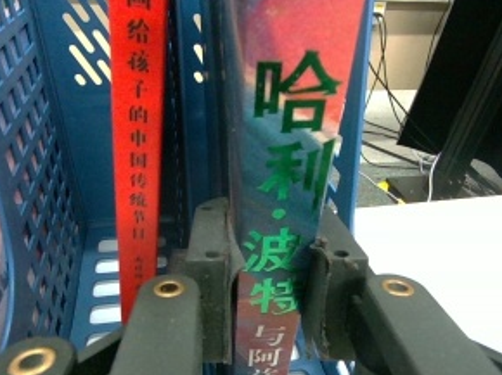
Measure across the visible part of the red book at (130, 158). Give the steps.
Real size ≈ 1.1 cm
Endpoints: (113, 158), (160, 158)
Size in the image = 160 − 113 = 47 px
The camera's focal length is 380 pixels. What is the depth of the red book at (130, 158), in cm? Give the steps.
Depth = focal length × real size / size in the image = 380 × 1.1 / 47 = 8.9 cm
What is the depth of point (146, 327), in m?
0.061
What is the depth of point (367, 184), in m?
1.582
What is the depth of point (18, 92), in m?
0.193
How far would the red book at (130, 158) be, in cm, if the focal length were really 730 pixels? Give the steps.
Depth = focal length × real size / size in the image = 730 × 1.1 / 47 = 17.1 cm
